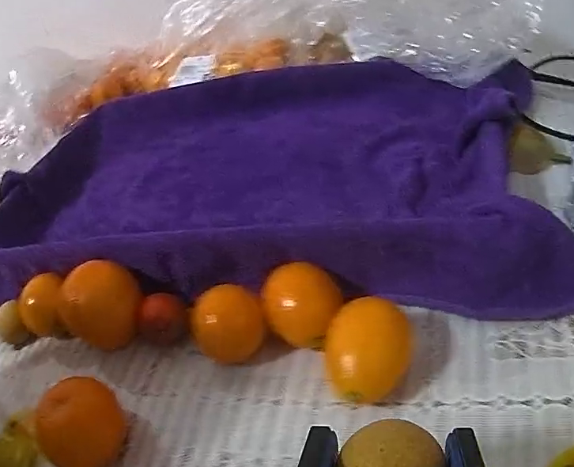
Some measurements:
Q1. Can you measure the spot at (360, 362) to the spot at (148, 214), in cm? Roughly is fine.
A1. approx. 20 cm

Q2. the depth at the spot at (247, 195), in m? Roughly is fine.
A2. approx. 0.29 m

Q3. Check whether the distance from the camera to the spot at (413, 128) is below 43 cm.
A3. yes

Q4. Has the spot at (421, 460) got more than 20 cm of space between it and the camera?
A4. no

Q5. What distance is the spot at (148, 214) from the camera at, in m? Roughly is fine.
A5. approx. 0.31 m

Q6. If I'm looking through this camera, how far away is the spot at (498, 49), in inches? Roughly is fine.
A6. approx. 11 in

